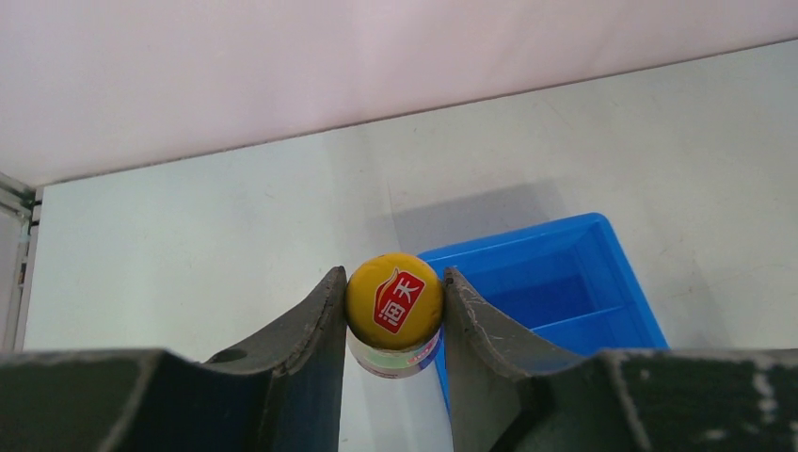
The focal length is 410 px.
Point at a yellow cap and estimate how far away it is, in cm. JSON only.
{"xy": [394, 289], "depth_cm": 12.9}
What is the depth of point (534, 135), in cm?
53.3
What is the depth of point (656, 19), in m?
0.500
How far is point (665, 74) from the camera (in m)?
0.569
